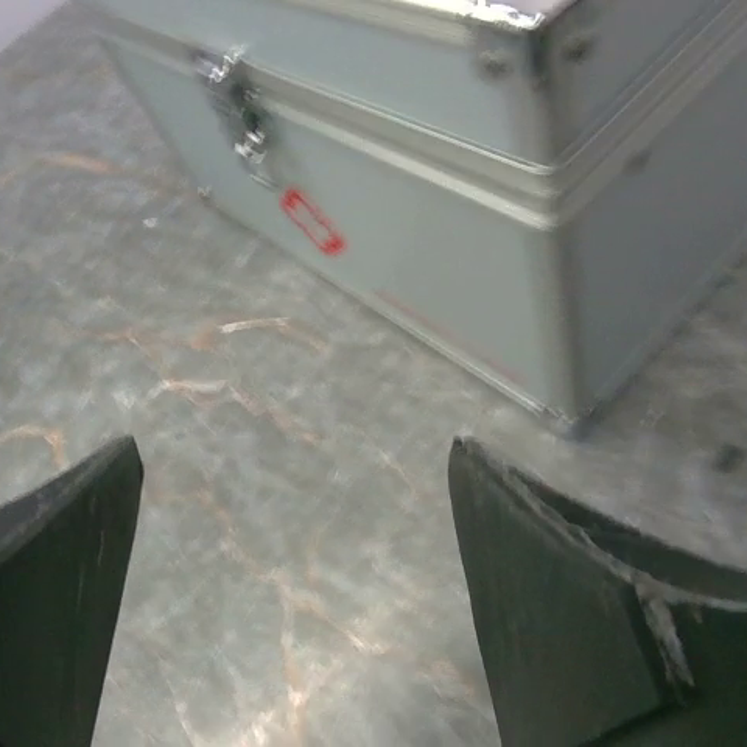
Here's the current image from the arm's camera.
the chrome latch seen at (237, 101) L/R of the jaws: Left.
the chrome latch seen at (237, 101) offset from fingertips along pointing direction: 12.7 cm.
